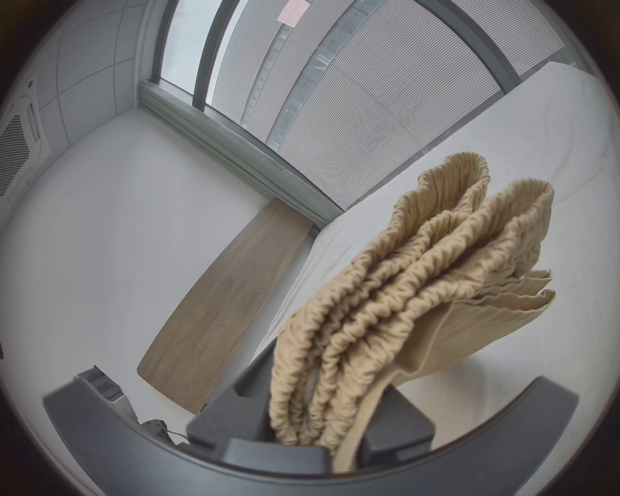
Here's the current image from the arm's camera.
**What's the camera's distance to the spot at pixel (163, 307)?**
Close to 70.7 cm.

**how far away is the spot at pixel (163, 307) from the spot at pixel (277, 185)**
109.1 cm or so.

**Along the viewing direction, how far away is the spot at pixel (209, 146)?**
Its depth is about 110.3 cm.

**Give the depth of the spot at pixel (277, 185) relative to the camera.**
Estimated at 119.3 cm.

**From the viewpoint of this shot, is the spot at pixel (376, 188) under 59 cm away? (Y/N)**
N

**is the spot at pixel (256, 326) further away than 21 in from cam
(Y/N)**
Y

